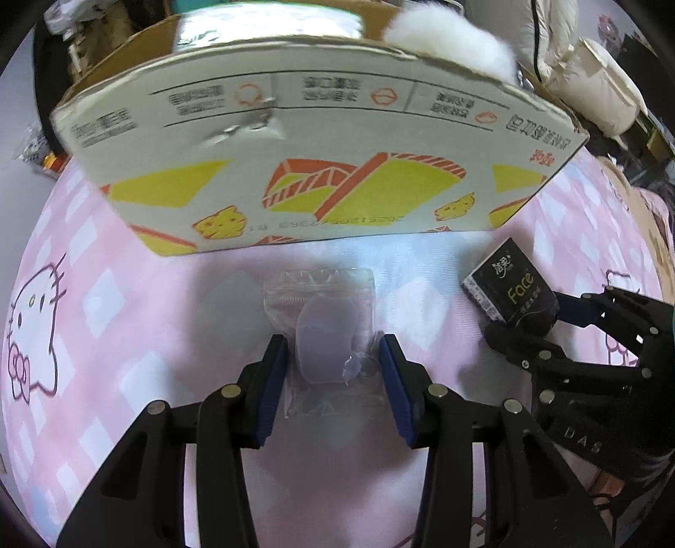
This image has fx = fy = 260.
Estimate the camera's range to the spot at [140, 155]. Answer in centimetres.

6.4 cm

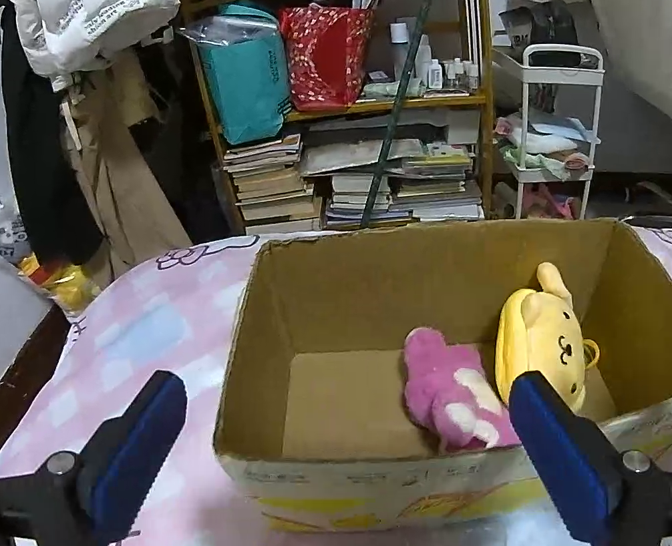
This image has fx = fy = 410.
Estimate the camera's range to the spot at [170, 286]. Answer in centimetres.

44.2 cm

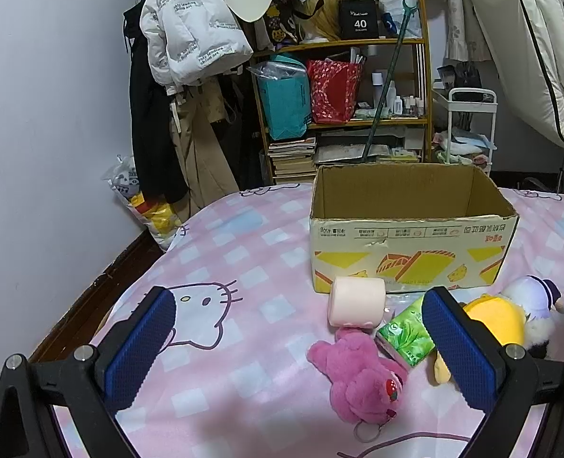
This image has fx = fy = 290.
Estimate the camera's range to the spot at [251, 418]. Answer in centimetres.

24.0 cm

